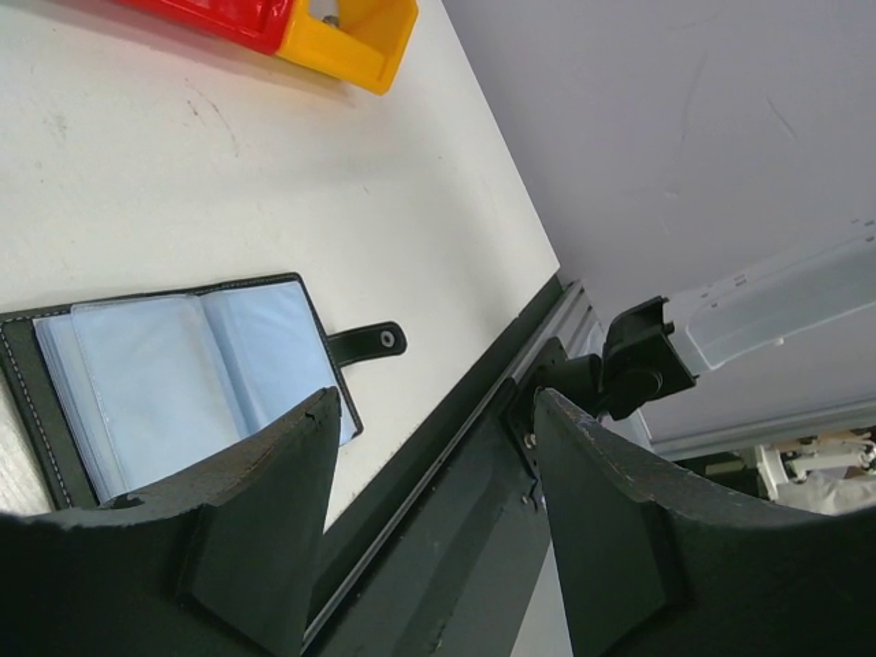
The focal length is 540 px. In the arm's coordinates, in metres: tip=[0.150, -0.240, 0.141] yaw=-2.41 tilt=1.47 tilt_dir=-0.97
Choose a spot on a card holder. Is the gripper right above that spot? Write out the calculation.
Card holder: at (132, 389)
Spot straight below the gripper: (169, 477)
Gap right in the picture ≈ -0.028 m
Gap up in the picture ≈ 0.028 m
Picture right, in the arm's axes = (cos(yaw), sin(yaw)) = (cos(-2.41), sin(-2.41)) = (-0.744, -0.668)
Picture up, in the arm's axes = (-sin(yaw), cos(yaw)) = (0.668, -0.744)
Move = gap right × picture right + gap up × picture up = -0.028 × (-0.744, -0.668) + 0.028 × (0.668, -0.744) = (0.040, -0.002) m
Goal = tip + move = (0.150, -0.240) + (0.040, -0.002) = (0.190, -0.242) m
Distance to move = √(0.040² + (-0.002)²) = 0.040 m
Lined up (within 0.02 m)? 0.040 ≥ 0.02, so no
